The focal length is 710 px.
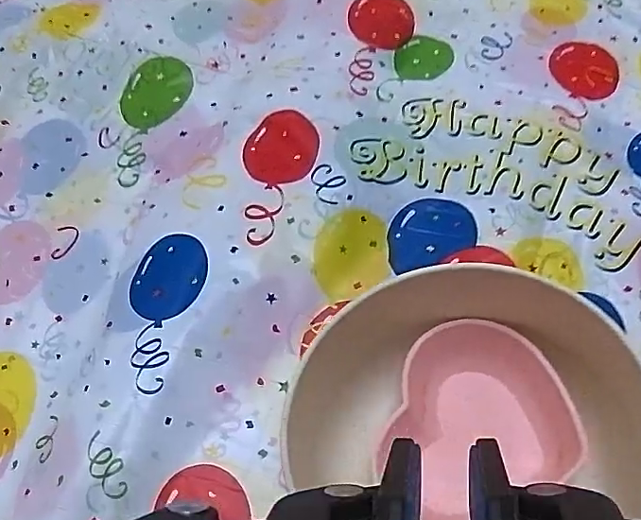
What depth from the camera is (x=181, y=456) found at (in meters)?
0.28

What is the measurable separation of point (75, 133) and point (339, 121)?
0.15m

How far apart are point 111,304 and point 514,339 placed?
0.18 meters

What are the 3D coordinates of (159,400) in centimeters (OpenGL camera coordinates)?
(-6.8, -5.7, -28.4)

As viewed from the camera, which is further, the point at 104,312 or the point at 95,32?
the point at 95,32

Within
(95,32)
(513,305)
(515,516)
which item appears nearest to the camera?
(515,516)

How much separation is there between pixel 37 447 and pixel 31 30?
27.6 cm

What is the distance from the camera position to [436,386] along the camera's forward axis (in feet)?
0.75

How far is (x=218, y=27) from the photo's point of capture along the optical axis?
1.371 ft

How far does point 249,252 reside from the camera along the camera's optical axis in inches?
12.63

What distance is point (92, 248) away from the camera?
1.123 feet

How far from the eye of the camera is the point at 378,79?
15.04 inches

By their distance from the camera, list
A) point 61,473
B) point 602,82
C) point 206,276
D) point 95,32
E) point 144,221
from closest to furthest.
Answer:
1. point 61,473
2. point 206,276
3. point 144,221
4. point 602,82
5. point 95,32

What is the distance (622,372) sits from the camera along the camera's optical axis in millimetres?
190

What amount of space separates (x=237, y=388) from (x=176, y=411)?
0.093 feet

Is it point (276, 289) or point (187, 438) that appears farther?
point (276, 289)

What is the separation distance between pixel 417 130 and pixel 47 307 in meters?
0.21

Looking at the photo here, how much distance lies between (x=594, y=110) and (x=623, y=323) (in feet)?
0.44

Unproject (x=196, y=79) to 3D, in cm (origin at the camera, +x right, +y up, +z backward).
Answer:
(-7.4, 10.3, -39.7)

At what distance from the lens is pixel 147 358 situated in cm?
29.1

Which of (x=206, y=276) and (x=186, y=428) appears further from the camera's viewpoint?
(x=206, y=276)

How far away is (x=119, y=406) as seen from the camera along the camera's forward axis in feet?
0.91

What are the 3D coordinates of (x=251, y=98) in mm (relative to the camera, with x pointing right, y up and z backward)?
(-39, 87, -378)
